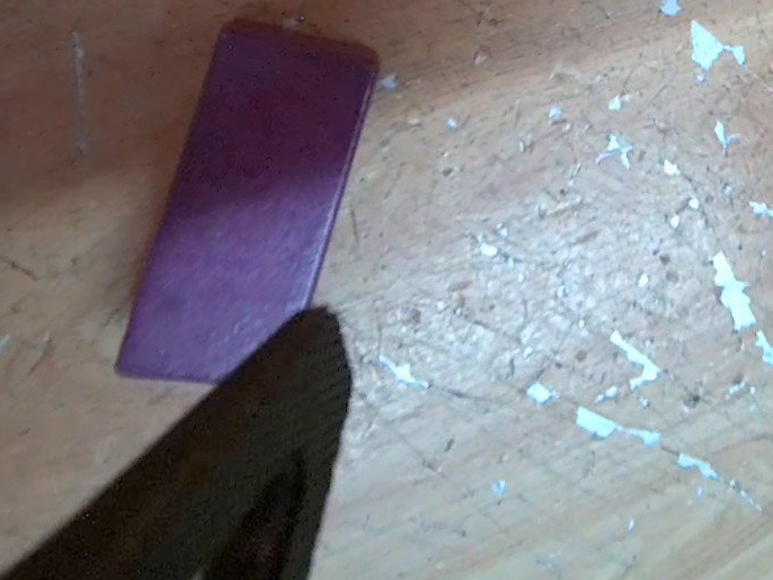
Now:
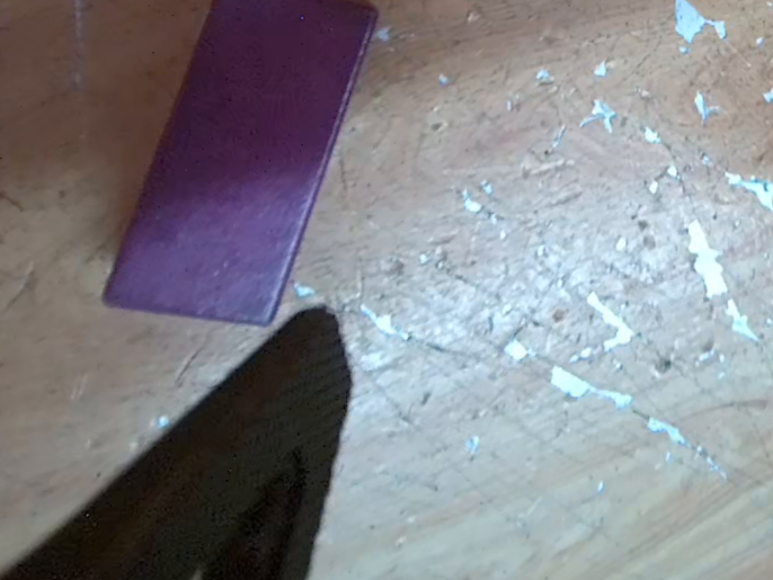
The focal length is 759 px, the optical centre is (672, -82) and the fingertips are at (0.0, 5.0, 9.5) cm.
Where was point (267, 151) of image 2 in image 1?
[273, 211]
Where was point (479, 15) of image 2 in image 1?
[487, 55]
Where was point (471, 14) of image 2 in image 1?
[479, 55]
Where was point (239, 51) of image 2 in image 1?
[240, 110]
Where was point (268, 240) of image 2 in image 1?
[278, 302]
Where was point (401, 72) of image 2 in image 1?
[409, 119]
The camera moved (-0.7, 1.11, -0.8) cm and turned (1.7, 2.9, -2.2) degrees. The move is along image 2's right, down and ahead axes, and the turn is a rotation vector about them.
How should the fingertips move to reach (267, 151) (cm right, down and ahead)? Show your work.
In image 1: (273, 211)
Lens distortion: small
Corrected for the turn = (273, 211) rotated by (-1.7, -2.9, 2.2) degrees = (205, 229)
Disparity in y = 229 − 151 = 78 px
Pixels from centre = 229 − (-82) = 311 px
Depth = (focal length × move down − pixels from centre × move ahead) / disparity = (759 × 1.11 − 311 × (-0.8)) / 78 = (842.49 − (-248.8)) / 78 = 1091.29 / 78 = 14.0 cm
Right of the camera ≈ -7.5 cm
Down from the camera ≈ 4.1 cm
From the fingertips = (right, down, depth) − fingertips = (-7.5, 4.1, 14.0) − (0.0, 5.0, 9.5) = (-7.5, -0.9, 4.5) cm
Between the fingers? no
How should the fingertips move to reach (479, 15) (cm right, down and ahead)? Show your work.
In image 1: (487, 55)
Lens distortion: small
Corrected for the turn = (487, 55) rotated by (-1.7, -2.9, 2.2) degrees = (439, 72)
Disparity in y = 72 − 15 = 57 px
Pixels from centre = 72 − (-82) = 154 px
Depth = (focal length × move down − pixels from centre × move ahead) / disparity = (759 × 1.11 − 154 × (-0.8)) / 57 = (842.49 − (-123.2)) / 57 = 965.69 / 57 = 16.9 cm
Right of the camera ≈ -4.3 cm
Down from the camera ≈ 2.0 cm
From the fingertips = (right, down, depth) − fingertips = (-4.3, 2.0, 16.9) − (0.0, 5.0, 9.5) = (-4.3, -3.0, 7.4) cm
Between the fingers? no
